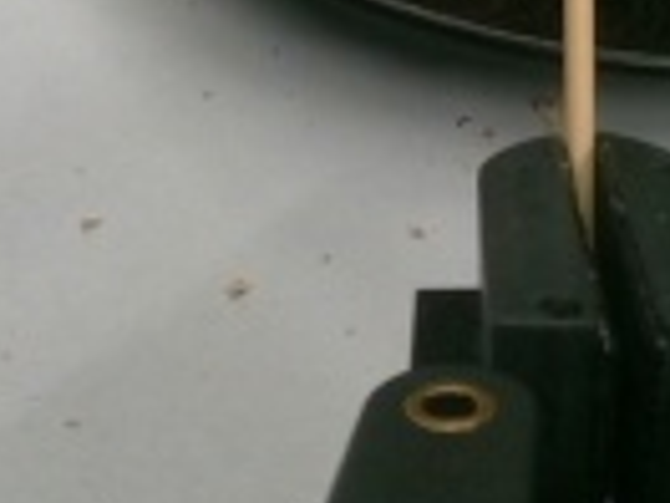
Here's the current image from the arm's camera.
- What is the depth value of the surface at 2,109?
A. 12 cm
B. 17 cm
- B.
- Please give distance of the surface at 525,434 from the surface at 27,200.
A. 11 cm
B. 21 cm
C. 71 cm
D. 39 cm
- A.
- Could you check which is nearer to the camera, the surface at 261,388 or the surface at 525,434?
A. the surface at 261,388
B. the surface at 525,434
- B.
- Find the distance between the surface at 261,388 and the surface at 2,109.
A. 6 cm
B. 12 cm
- A.
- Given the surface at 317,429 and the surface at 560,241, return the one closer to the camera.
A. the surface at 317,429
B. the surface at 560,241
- B.
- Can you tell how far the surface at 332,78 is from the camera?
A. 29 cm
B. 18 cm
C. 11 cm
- B.
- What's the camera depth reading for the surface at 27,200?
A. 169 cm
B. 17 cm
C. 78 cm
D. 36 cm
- B.
